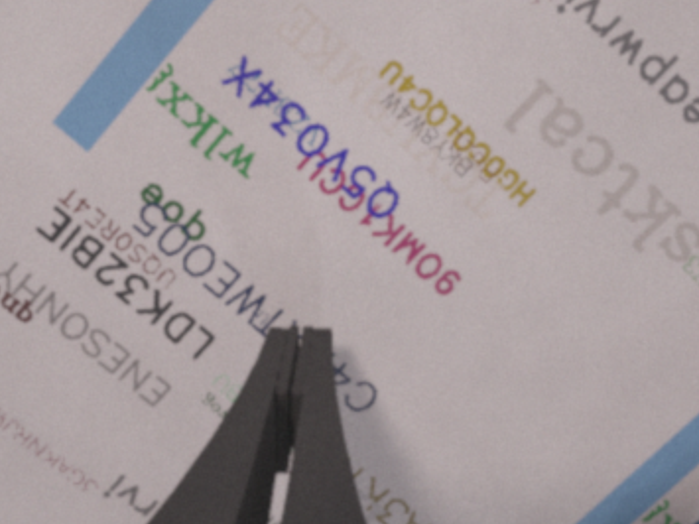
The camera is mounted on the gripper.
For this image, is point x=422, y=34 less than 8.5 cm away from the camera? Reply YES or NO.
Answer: NO.
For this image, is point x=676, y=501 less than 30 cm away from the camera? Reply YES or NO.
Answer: YES.
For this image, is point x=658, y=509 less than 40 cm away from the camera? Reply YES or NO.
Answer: YES.
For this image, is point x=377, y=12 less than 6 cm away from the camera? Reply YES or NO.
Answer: NO.
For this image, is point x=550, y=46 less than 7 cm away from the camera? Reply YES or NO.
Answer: NO.
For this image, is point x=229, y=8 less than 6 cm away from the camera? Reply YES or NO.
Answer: NO.
